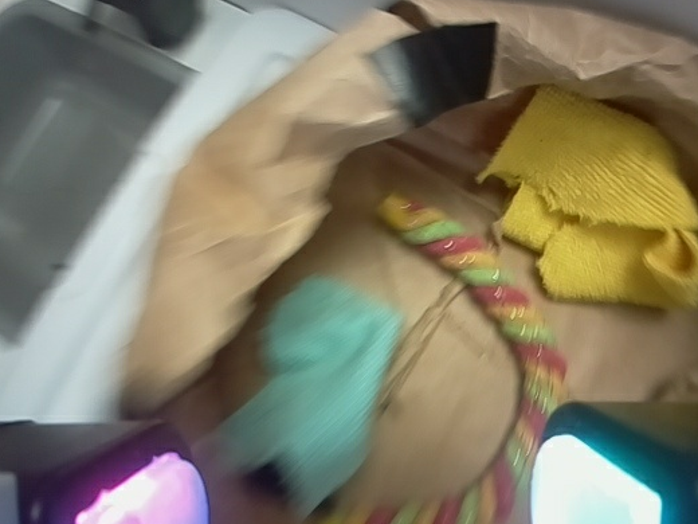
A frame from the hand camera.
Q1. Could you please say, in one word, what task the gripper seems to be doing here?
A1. Picking

Q2. which one is more distant the point at [329, 464] or the point at [317, 265]
A2. The point at [317, 265]

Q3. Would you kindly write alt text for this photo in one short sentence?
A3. A gripper with glowing fingertips hovers over crumpled brown paper holding a twisted colorful rope and pieces of yellow and teal cloth.

Q4. Between the point at [595, 250] and the point at [310, 11], which is nearer the lens?
A4. The point at [595, 250]

Q5. In terms of distance from the camera, does the point at [224, 313] exceed the teal cloth located at [318, 382]? Answer yes or no.
A5. No

Q6. Find the depth of the point at [254, 86]. Round it.
A6. 24 cm

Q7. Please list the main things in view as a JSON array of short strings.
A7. ["brown paper", "twisted multicolored rope", "yellow cloth", "teal cloth", "black piece of material", "thin brown twine", "gray container", "two glowing gripper fingertips"]

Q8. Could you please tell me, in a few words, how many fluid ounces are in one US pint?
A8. 16 fluid ounces

